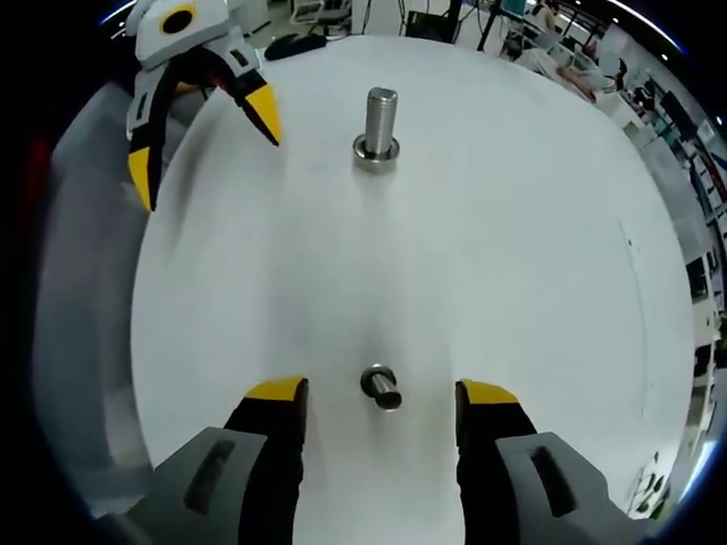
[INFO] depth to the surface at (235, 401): 4.9 in.
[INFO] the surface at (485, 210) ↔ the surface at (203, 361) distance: 9.4 in.
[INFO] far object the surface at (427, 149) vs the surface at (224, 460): The surface at (427, 149).
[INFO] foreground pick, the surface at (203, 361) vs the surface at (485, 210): The surface at (203, 361).
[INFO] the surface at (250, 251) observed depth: 6.0 in.
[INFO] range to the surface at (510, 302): 6.0 in.
